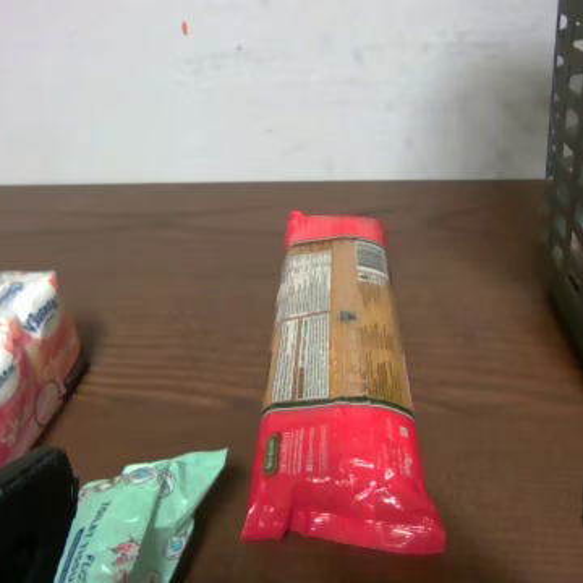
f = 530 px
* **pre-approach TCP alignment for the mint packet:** 3 in left, 4 in down.
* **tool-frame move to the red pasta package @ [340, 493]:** 0 in right, 5 in down, 4 in forward.
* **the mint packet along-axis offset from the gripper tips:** 3 in.
